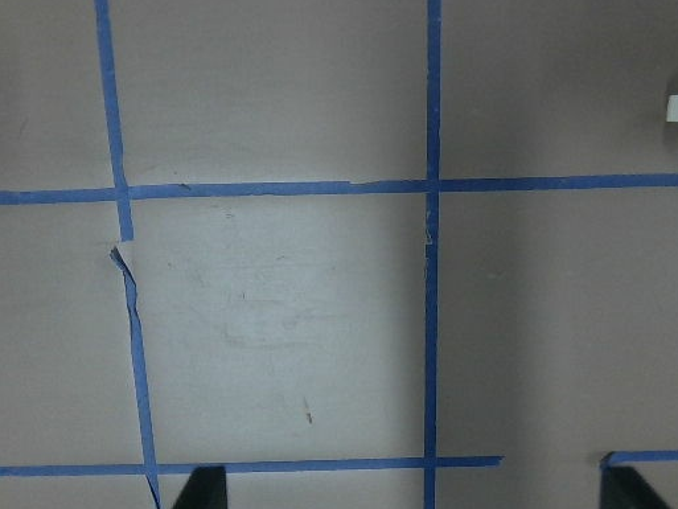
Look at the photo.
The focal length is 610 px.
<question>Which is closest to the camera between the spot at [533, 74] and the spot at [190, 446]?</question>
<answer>The spot at [533, 74] is closer to the camera.</answer>
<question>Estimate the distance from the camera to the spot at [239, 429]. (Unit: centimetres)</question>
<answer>Somewhere near 52.6 centimeters.</answer>
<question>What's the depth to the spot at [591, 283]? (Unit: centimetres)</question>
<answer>About 49.1 centimeters.</answer>
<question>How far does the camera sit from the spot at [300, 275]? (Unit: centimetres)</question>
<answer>About 49.5 centimeters from the camera.</answer>
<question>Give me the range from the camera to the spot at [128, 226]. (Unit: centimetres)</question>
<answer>Close to 49.0 centimeters.</answer>
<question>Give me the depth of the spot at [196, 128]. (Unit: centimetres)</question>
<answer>About 47.2 centimeters from the camera.</answer>
